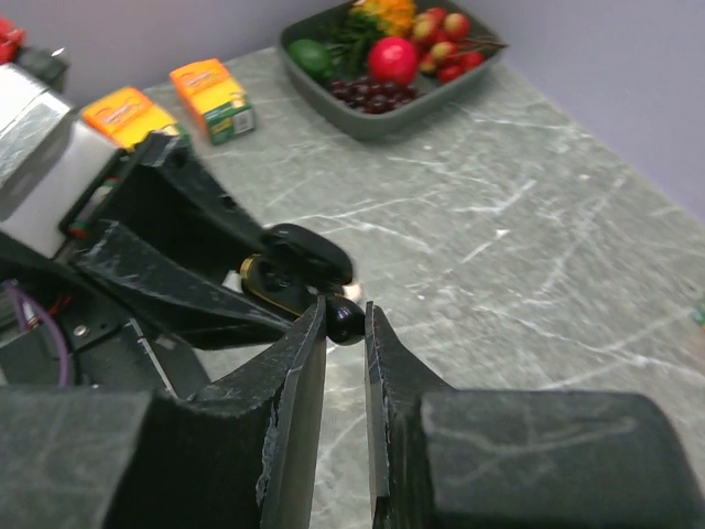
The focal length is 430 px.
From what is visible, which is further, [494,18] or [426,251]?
[494,18]

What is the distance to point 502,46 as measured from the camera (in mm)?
714

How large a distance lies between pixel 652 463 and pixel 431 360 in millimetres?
485

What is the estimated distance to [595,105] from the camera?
2.328 ft

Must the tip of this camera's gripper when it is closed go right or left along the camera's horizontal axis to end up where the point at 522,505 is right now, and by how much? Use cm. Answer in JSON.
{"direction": "right", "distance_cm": 1.6}

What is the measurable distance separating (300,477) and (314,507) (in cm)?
38.3

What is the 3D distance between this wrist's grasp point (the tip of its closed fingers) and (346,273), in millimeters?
75

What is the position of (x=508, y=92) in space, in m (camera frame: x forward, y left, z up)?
(0.764, -0.262, 0.301)

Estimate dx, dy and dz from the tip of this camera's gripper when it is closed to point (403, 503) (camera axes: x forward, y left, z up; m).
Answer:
(-0.103, -0.010, -0.008)

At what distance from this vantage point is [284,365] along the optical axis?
91 millimetres

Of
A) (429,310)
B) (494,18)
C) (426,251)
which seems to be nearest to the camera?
(429,310)

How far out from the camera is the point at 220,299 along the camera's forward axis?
0.693 feet

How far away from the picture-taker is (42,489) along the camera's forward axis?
1.17 inches

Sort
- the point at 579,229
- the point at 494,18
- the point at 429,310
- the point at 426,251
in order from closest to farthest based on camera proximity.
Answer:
the point at 429,310
the point at 426,251
the point at 579,229
the point at 494,18

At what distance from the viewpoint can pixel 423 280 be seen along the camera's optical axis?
1.814ft

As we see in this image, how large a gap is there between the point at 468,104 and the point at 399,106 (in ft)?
0.526

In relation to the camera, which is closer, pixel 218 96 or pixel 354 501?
pixel 354 501

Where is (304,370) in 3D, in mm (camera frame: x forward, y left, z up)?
(91, 12, -23)

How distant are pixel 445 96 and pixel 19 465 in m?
0.716

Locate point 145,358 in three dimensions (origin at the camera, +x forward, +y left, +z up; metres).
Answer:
(0.465, 0.232, -0.104)

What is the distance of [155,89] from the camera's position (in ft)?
2.211

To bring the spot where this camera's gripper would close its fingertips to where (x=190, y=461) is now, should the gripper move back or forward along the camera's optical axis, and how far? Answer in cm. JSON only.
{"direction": "back", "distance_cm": 10.8}

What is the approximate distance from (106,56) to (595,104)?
76.8 centimetres

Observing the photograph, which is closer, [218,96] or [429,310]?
[429,310]

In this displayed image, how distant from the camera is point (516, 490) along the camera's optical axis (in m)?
0.030

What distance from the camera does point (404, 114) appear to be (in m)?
0.625

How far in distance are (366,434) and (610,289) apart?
1.255ft
